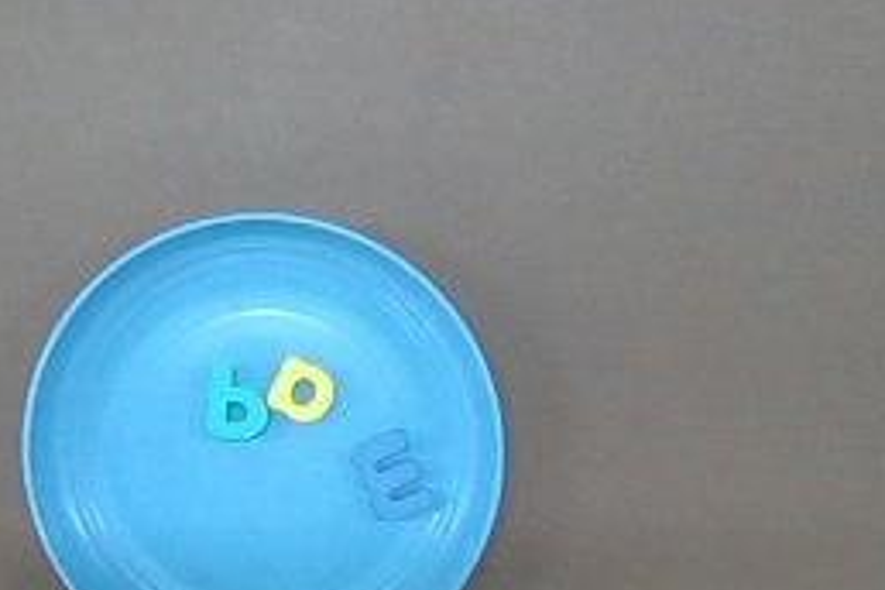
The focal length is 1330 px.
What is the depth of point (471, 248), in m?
0.557
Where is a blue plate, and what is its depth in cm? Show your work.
Position in the image: (262, 519)
Opposite edges: (25, 451), (502, 451)
Span in pixels = 502 - 25 = 477 px
Real span ≈ 19.5 cm
Depth = focal length * real span / span in pixels = 1330 * 19.5 / 477 = 54.4 cm
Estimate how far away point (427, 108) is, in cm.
54.9
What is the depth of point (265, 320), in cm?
55.6
